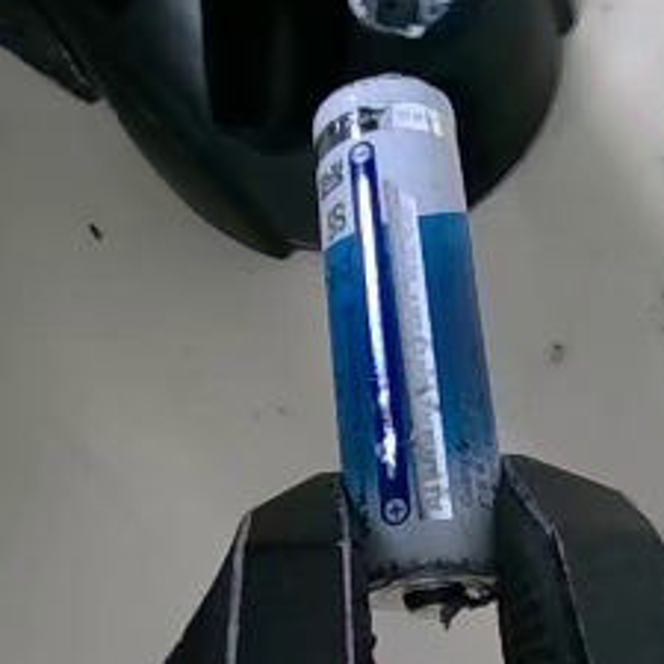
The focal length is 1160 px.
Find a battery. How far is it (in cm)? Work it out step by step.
Position in the image: (396, 225)
Edge pixels: (331, 351), (481, 337)
Span in pixels = sqrt((481 - 331)**2 + (351 - 337)**2) = 151 px
Physical span ~ 1.3 cm
Depth = focal length * physical span / span in pixels = 1160 * 1.3 / 151 = 10.0 cm
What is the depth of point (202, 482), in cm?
14.6
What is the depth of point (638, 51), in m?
0.145
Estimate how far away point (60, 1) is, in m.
0.140
